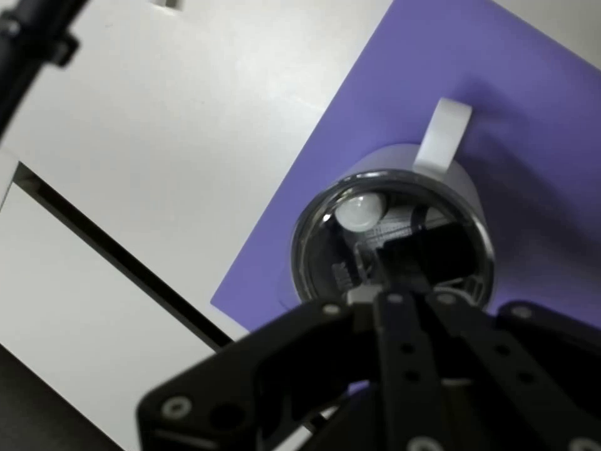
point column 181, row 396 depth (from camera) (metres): 0.09
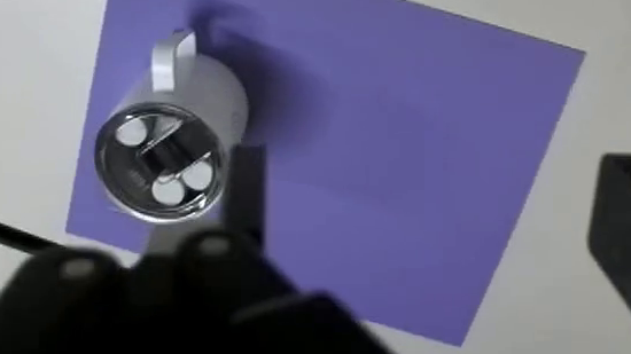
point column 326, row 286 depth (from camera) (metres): 0.67
